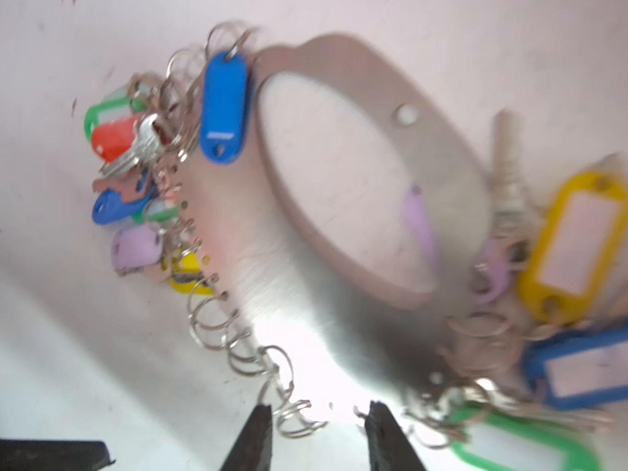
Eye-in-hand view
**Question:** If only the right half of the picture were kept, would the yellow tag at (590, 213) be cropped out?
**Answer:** No.

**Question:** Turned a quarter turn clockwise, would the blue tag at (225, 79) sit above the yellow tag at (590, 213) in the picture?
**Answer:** Yes.

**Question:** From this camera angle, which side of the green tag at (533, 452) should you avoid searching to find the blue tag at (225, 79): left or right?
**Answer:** Right.

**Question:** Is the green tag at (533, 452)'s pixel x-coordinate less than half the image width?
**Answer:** No.

